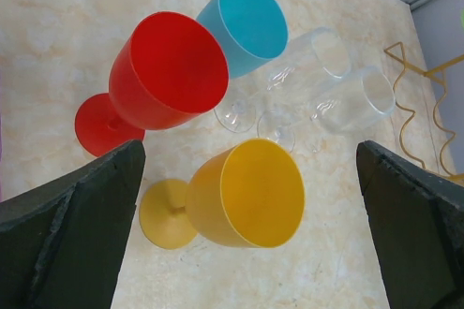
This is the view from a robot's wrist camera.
**Question:** Which side edge of the image is the red disc at (100,130) not nearer to than the red cup at (170,76), left or right?
A. right
B. left
**Answer:** A

**Question:** With only leftward moves allowed in the camera's view, which of the red disc at (100,130) or the red cup at (170,76) should be moved to close the gap between them?
A. the red cup
B. the red disc
**Answer:** A

